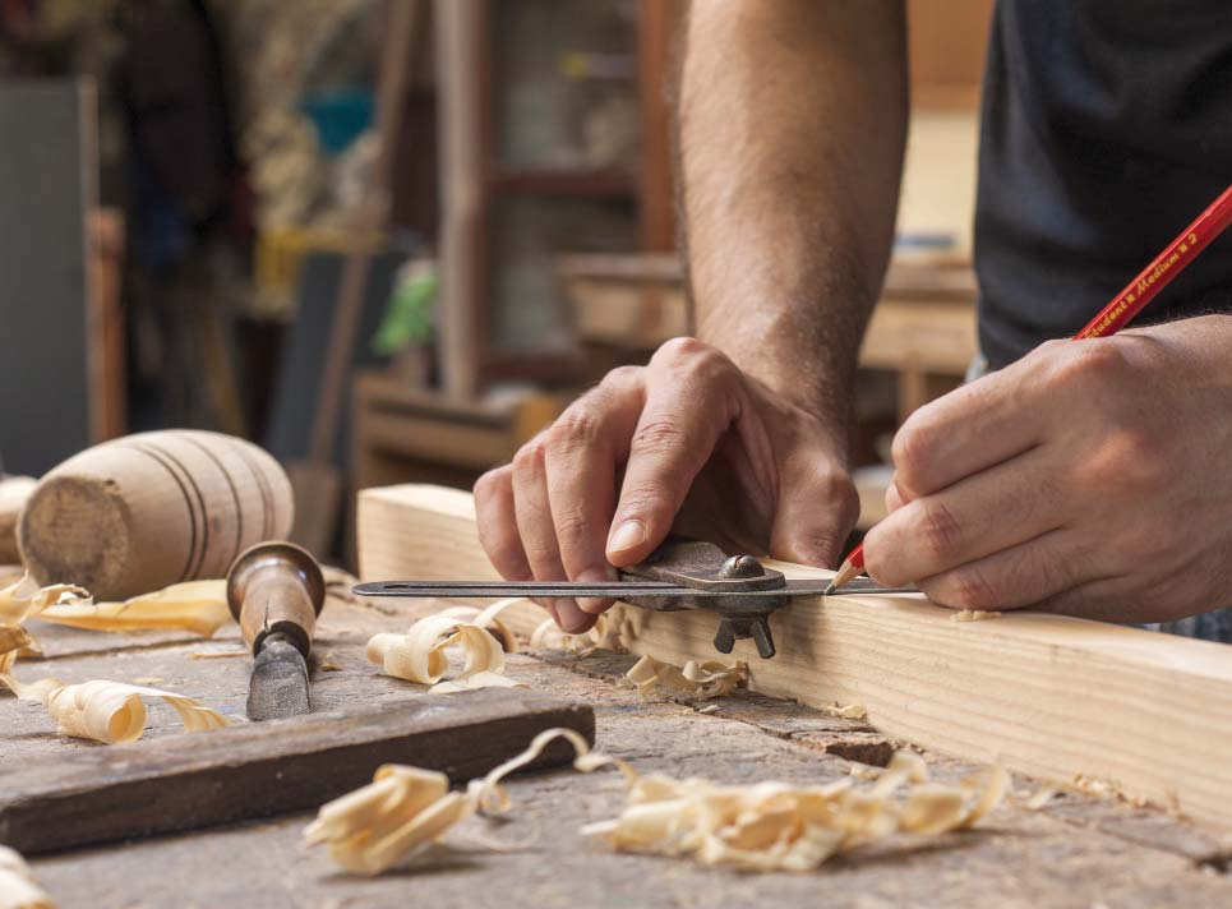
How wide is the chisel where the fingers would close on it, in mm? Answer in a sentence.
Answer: For the chisel, the width is 27 mm.
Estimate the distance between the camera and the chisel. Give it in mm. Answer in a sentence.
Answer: The depth of the chisel is 810 mm.
